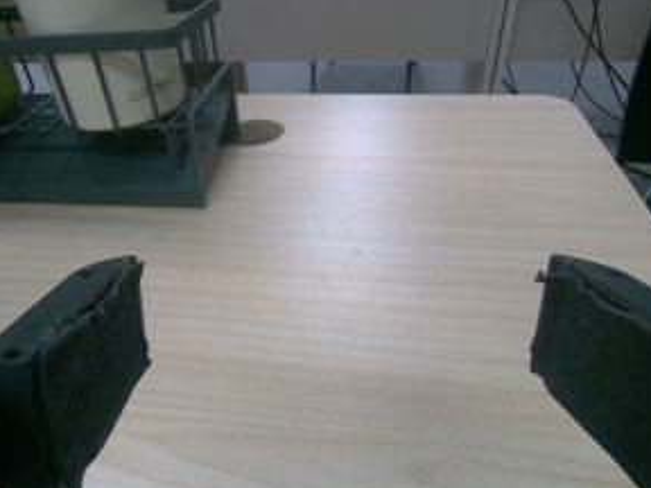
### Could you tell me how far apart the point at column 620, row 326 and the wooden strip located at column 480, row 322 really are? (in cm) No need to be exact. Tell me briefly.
I don't see a wooden strip.

### camera to the point at column 421, row 109 distance pls
(in cm) No need to be exact. Tell me briefly.
Roughly 42 centimeters.

### Which is closer to where the photo was taken from, the point at column 408, row 290 or the point at column 401, row 107? Tell me briefly.
Should be the point at column 408, row 290.

